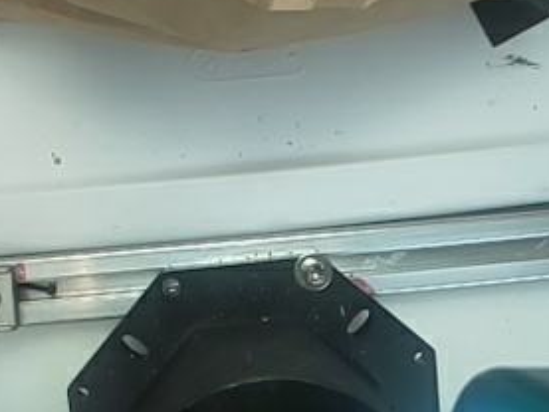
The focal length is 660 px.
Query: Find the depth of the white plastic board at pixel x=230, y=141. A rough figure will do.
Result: 25 cm.
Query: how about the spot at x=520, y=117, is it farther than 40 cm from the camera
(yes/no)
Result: No.
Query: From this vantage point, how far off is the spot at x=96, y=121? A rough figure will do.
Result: 24 cm.
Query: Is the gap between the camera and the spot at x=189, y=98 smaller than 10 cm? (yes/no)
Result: No.
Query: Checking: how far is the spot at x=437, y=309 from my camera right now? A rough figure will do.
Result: 28 cm.
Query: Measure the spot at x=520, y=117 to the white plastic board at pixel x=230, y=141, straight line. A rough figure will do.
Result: 11 cm.
